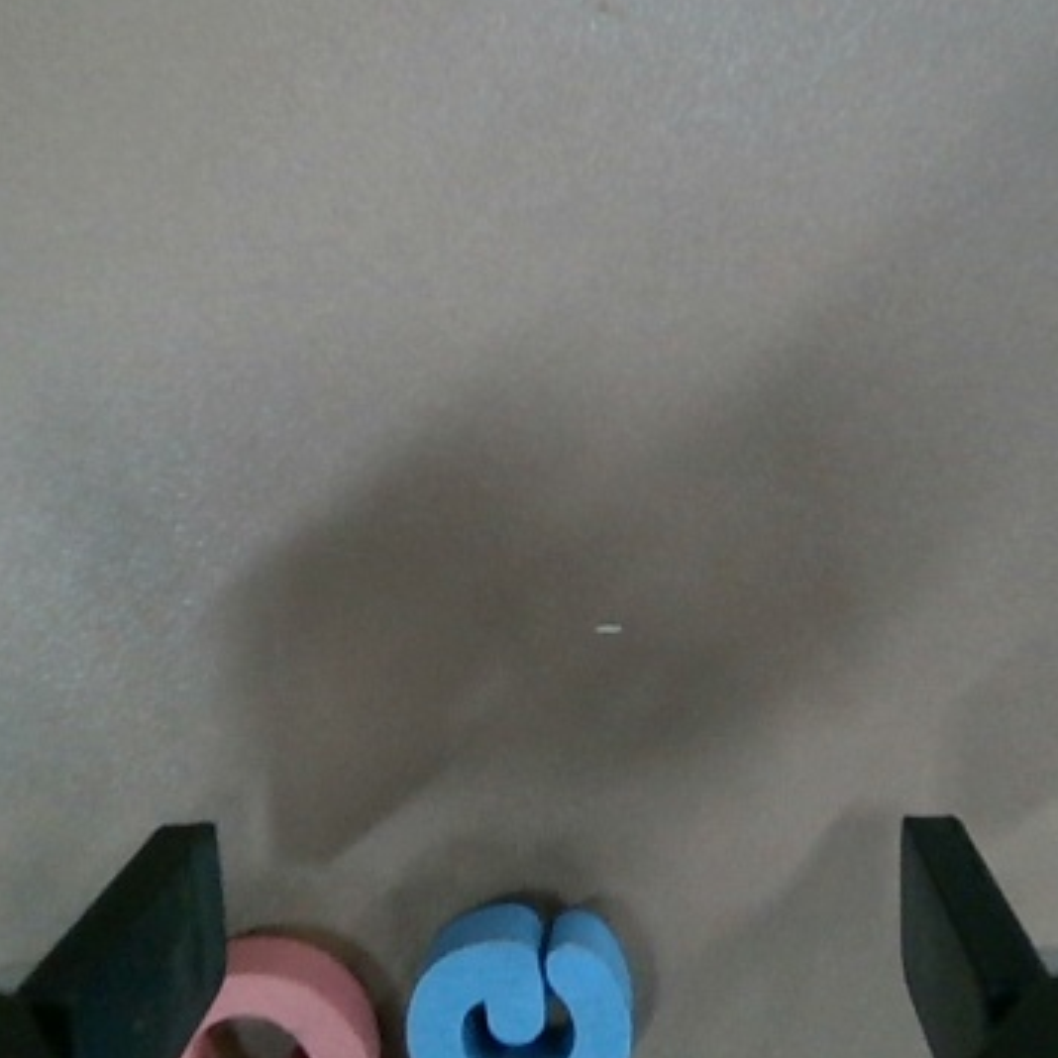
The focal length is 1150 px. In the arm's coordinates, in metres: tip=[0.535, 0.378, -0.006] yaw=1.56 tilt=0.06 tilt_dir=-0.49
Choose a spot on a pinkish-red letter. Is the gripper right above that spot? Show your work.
Pinkish-red letter: at (298, 1056)
Going straight down, the gripper lands at: (561, 839)
Gap right in the picture ≈ -0.038 m
Gap up in the picture ≈ -0.032 m
Picture right, in the arm's axes = (cos(yaw), sin(yaw)) = (cos(1.56), sin(1.56)) = (0.011, 1.000)
Picture up, in the arm's axes = (-sin(yaw), cos(yaw)) = (-1.000, 0.011)
Move = gap right × picture right + gap up × picture up = -0.038 × (0.011, 1.000) + (-0.032) × (-1.000, 0.011) = (0.032, -0.038) m
New position = tip + move = (0.535, 0.378) + (0.032, -0.038) = (0.567, 0.340) m
Distance to move = √(0.032² + (-0.038)²) = 0.050 m
Lined up (within 0.02 m)? 0.050 ≥ 0.02, so no
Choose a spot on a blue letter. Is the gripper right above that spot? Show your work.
Blue letter: at (515, 1020)
Going straight down, the gripper lands at: (561, 839)
Gap right in the picture ≈ -0.006 m
Gap up in the picture ≈ -0.024 m
Picture right, in the arm's axes = (cos(yaw), sin(yaw)) = (cos(1.56), sin(1.56)) = (0.011, 1.000)
Picture up, in the arm's axes = (-sin(yaw), cos(yaw)) = (-1.000, 0.011)
Move = gap right × picture right + gap up × picture up = -0.006 × (0.011, 1.000) + (-0.024) × (-1.000, 0.011) = (0.024, -0.006) m
New position = tip + move = (0.535, 0.378) + (0.024, -0.006) = (0.559, 0.372) m
Distance to move = √(0.024² + (-0.006)²) = 0.025 m
Lined up (within 0.02 m)? 0.025 ≥ 0.02, so no
